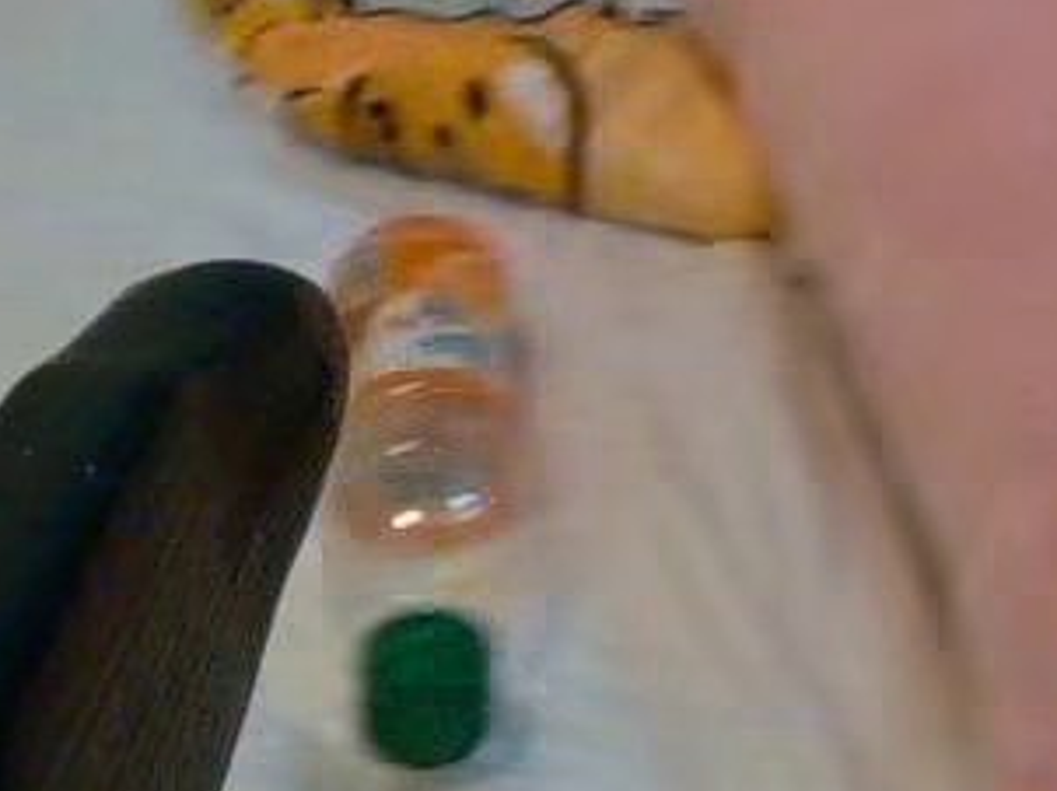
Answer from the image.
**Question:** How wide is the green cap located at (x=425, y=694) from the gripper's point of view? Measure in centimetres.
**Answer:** 2.7 cm

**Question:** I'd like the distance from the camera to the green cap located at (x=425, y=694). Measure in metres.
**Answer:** 0.294 m

